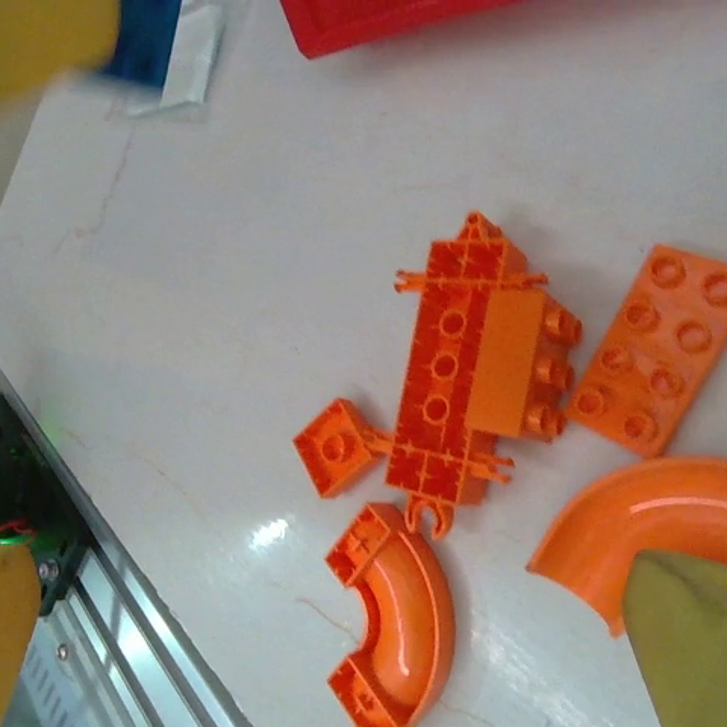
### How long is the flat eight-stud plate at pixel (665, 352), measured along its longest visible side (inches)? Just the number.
2.5

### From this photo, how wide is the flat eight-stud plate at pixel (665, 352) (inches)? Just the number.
1.3

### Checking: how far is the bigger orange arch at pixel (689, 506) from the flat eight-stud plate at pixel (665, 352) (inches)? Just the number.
1.8

